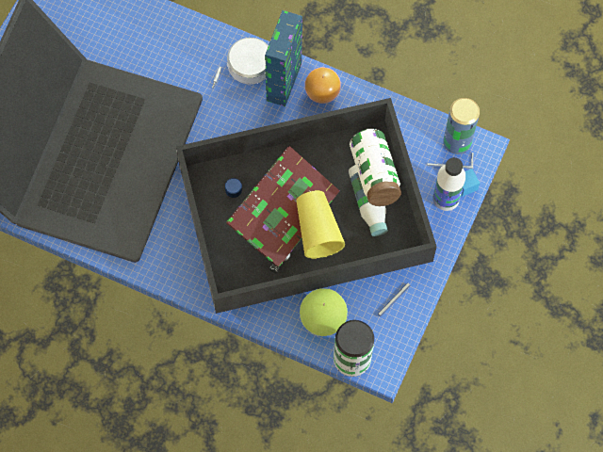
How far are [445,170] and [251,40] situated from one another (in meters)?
0.471

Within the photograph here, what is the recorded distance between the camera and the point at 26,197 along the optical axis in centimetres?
276.4

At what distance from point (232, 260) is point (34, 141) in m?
0.420

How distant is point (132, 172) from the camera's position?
9.137 ft

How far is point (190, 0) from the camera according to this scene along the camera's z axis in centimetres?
383.3

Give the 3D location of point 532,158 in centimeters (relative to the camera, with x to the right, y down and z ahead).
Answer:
(55.7, -16.2, 367.7)

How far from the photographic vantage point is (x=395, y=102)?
2.856 m

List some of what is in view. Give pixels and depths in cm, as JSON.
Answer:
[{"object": "jar", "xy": [375, 168], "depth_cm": 267.5}, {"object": "box", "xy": [284, 57], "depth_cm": 268.3}]

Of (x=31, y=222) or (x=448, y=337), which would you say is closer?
(x=31, y=222)

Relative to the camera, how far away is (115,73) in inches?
112.61

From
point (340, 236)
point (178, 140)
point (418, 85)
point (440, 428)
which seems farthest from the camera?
point (418, 85)

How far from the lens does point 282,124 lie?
9.035 ft

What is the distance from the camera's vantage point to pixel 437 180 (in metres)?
2.697

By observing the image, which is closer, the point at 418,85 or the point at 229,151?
the point at 229,151

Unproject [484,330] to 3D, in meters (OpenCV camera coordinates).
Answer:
(0.422, 0.242, 3.513)

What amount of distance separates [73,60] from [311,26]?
42.80 inches

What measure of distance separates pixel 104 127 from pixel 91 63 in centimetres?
13.7

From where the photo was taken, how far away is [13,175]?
8.941 ft
